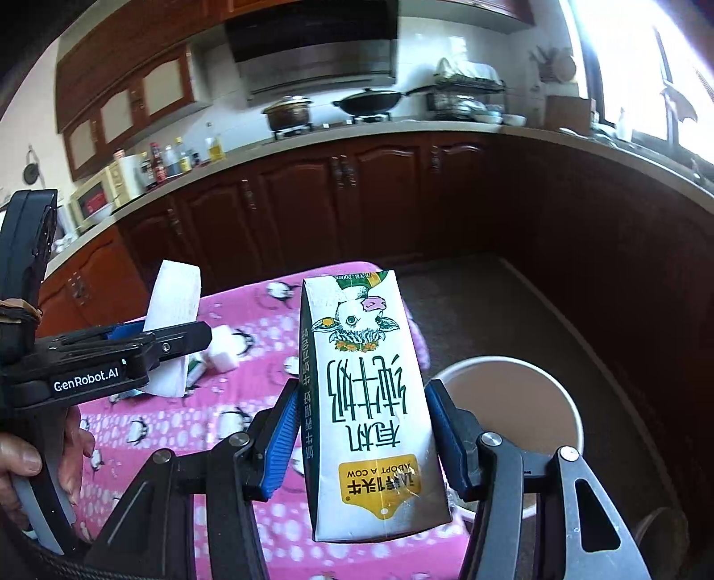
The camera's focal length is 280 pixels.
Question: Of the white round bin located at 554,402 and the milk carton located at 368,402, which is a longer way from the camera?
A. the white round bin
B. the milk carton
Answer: A

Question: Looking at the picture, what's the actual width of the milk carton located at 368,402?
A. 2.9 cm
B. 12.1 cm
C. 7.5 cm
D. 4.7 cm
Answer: D

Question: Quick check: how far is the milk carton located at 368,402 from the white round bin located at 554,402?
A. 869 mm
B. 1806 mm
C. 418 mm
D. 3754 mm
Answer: C

